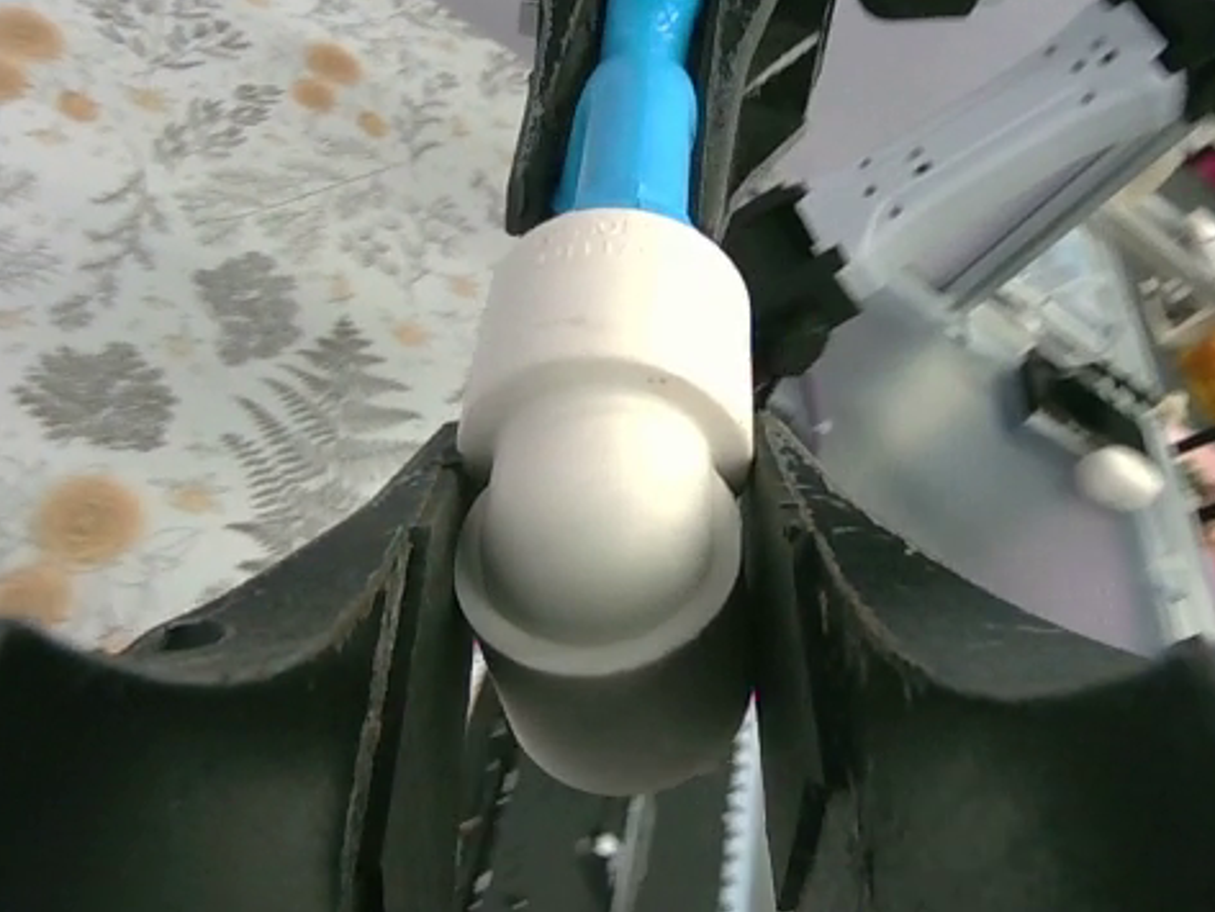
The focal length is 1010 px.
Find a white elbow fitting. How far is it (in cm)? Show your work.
Position in the image: (607, 402)
Endpoints: (604, 209), (604, 792)
Apparent span = 792 − 209 = 583 px
True span ≈ 7.2 cm
Depth = focal length × true span ÷ apparent span = 1010 × 7.2 ÷ 583 = 12.5 cm
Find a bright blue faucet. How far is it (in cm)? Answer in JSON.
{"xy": [630, 150], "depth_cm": 16.4}
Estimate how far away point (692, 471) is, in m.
0.11
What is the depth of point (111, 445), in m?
0.42
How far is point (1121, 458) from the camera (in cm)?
82.6
